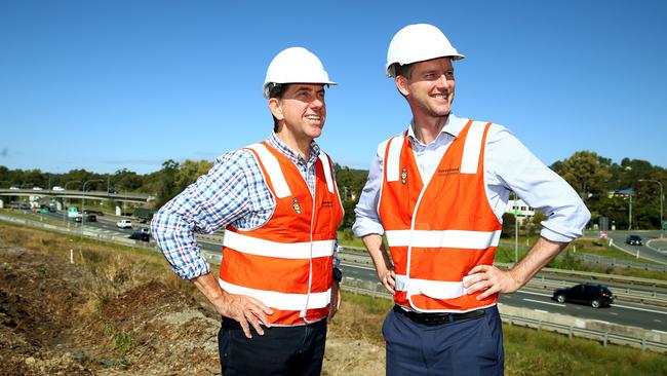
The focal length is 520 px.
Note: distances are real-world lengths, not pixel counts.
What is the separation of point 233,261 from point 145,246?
43340mm

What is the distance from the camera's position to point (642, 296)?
2844 centimetres

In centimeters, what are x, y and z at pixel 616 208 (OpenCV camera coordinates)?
(3758, 266, 6956)

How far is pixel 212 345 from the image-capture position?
262 inches

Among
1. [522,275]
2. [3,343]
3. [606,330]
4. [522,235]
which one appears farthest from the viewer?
[522,235]

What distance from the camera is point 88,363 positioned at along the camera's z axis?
20.0 ft

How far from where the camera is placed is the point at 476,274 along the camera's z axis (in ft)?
9.15

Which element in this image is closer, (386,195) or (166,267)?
(386,195)

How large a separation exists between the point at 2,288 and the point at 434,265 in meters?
10.3

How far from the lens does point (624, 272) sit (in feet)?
119

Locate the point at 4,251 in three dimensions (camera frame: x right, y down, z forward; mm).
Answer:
(-10378, 1991, 16516)

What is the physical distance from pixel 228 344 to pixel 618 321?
1032 inches

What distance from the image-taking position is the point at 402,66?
10.4ft

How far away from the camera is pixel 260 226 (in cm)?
303

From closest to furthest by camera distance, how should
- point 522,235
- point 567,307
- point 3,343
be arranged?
point 3,343 → point 567,307 → point 522,235

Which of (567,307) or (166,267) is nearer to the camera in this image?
(166,267)

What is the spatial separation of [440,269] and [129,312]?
267 inches

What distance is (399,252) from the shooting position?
309 centimetres

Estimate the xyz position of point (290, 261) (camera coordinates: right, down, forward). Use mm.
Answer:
(-246, 424, 3023)

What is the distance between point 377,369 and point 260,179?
4.44 metres

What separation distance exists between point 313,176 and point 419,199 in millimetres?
728

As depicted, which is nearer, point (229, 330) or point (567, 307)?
point (229, 330)

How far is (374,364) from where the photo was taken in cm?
682
